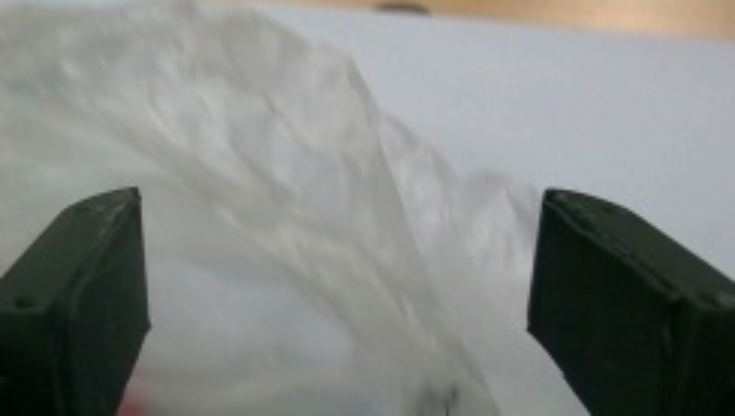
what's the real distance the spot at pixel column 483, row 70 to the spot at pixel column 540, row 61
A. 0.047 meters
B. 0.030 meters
B
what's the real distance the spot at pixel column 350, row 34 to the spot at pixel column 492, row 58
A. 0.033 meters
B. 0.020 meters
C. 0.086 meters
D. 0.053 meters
C
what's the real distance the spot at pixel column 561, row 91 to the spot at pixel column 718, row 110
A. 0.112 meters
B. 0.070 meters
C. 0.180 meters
B
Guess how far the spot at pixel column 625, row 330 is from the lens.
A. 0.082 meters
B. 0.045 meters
A
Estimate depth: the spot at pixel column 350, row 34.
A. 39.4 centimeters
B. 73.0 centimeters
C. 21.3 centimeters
A
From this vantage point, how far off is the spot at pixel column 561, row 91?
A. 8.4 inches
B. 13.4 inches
B
